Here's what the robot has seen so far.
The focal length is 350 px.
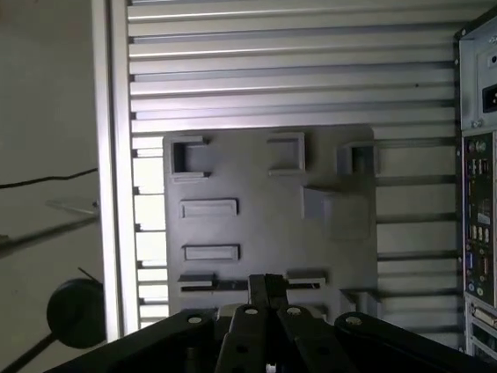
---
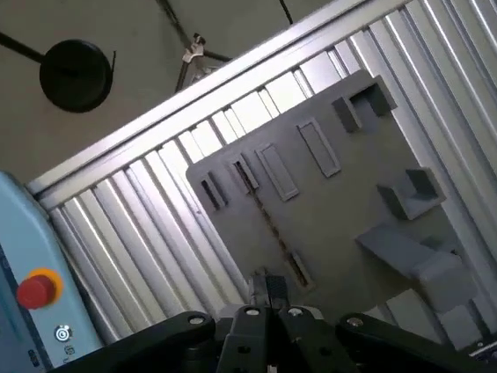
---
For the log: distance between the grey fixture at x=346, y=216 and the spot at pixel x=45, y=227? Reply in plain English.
The distance separating the grey fixture at x=346, y=216 and the spot at pixel x=45, y=227 is roughly 0.291 m.
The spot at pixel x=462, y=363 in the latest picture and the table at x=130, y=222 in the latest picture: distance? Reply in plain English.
The Euclidean distance from the spot at pixel x=462, y=363 in the latest picture to the table at x=130, y=222 in the latest picture measures 0.316 m.
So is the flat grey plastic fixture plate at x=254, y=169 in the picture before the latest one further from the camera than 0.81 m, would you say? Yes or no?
no
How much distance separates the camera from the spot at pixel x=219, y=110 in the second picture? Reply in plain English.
By my estimate, the spot at pixel x=219, y=110 in the second picture is 0.347 m from the camera.
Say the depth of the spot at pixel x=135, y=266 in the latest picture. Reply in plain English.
The spot at pixel x=135, y=266 in the latest picture lies at roughly 0.356 m from the camera.
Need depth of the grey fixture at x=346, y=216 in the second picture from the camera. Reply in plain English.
From where the picture was taken, the grey fixture at x=346, y=216 in the second picture is about 0.347 m away.
